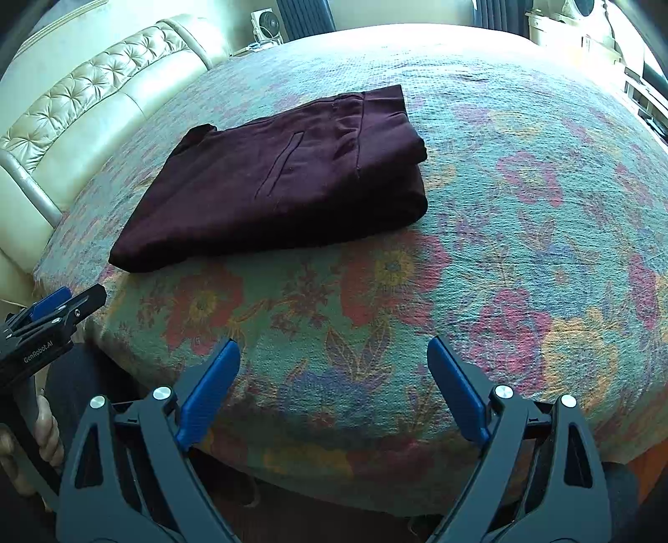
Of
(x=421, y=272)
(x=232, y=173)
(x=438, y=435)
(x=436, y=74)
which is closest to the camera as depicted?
(x=438, y=435)

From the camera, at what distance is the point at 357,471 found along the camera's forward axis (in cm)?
11.1

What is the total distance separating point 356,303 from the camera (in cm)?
14.7

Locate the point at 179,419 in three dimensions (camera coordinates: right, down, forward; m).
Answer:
(-0.049, 0.047, 0.060)

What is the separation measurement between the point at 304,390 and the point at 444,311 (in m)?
0.087

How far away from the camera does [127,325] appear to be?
0.186m

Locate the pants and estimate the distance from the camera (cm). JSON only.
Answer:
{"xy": [284, 179], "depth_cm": 16.4}

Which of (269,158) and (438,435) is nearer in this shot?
(438,435)

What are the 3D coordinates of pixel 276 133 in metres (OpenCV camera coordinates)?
(-0.058, -0.139, 0.229)

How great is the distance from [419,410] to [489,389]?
48 millimetres

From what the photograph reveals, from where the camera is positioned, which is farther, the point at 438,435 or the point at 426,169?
the point at 426,169

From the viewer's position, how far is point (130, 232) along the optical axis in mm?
205

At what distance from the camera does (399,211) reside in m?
0.154

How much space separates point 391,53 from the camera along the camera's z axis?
1.466ft

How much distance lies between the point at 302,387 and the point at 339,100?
26.0cm

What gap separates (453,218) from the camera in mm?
161

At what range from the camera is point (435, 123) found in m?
0.230

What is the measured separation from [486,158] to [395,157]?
4.86 inches
